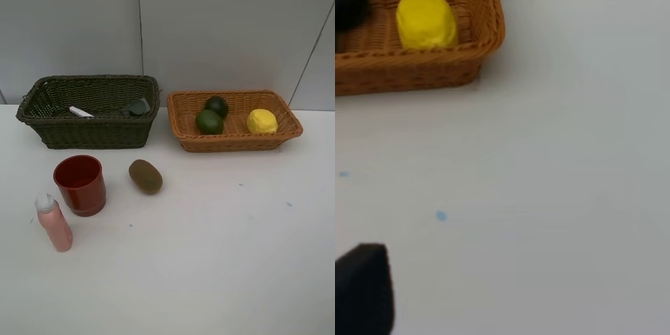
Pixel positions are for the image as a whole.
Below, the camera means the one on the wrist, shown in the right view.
**Question:** From the tips of the fingers, how far forward along the approach axis is the orange-tan basket near column 402, row 68?
**Answer:** 38.5 cm

**Question:** I need to center on the orange-tan basket near column 402, row 68. Shift left or right?
**Answer:** left

